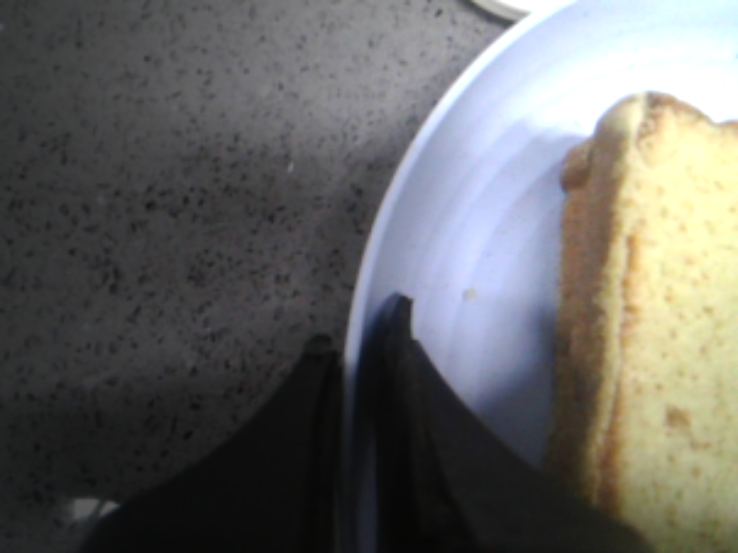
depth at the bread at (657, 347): 0.130m
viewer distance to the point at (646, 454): 0.126m
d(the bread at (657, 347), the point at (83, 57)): 0.160m
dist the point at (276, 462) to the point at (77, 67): 0.126m
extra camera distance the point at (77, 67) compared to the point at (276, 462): 0.078m
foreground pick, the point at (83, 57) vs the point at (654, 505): The point at (654, 505)
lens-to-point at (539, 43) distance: 0.147m
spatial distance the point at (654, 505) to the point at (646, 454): 0.011m
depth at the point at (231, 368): 0.143m
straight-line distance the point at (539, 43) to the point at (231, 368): 0.115m
